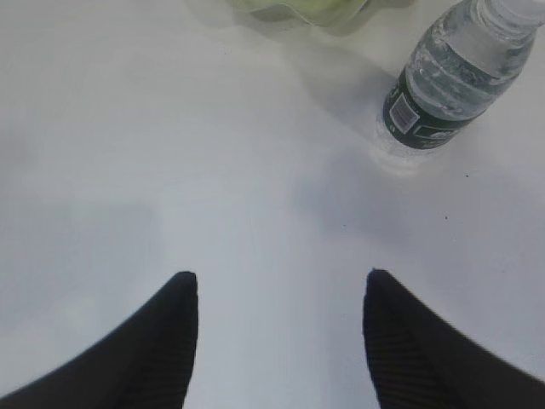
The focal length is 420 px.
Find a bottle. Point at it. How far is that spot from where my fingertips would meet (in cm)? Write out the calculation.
Where the fingertips would meet: pixel (280, 300), depth ≈ 12.0 cm
Bottle: pixel (472, 54), depth ≈ 22.6 cm
Ahead = object depth - fingertip depth = 22.6 - 12.0 = 10.6 cm
Right of the fingertips ≈ 10.4 cm
Down from the fingertips ≈ -10.4 cm
Straight-line distance = √(ahead² + right² + down²) = √(10.6² + 10.4² + (-10.4)²) = 18.1 cm
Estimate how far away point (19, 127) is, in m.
0.35
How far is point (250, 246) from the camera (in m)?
0.33
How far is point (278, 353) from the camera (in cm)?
30.8
